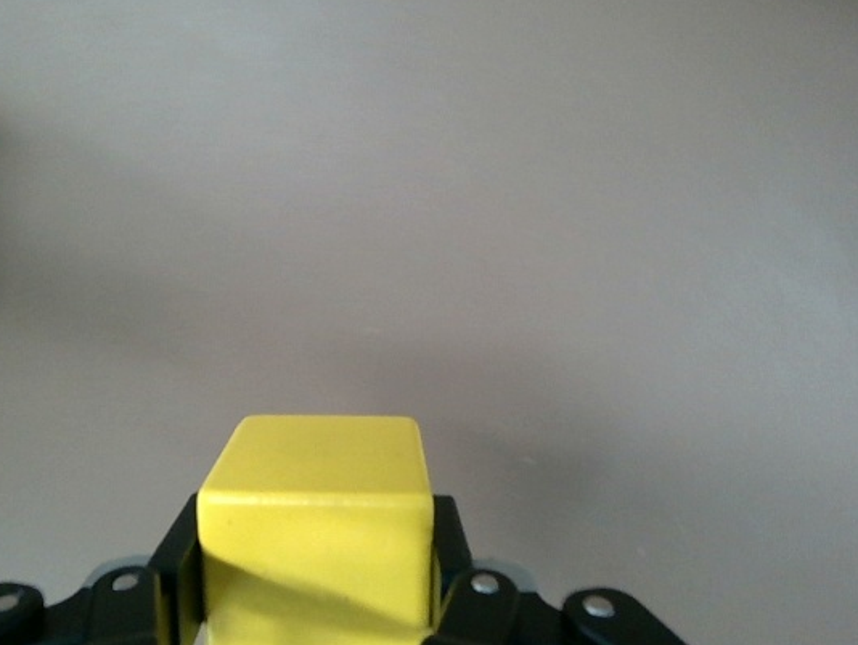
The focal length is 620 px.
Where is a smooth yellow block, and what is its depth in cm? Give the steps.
Location: (315, 502)
Endpoints: (204, 551), (429, 551)
Size in the image = 429 - 204 = 225 px
True size ≈ 4.7 cm
Depth = focal length * true size / size in the image = 620 * 4.7 / 225 = 13.0 cm
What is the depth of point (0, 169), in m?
0.40
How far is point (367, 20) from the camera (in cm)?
36.5
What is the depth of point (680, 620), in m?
0.41
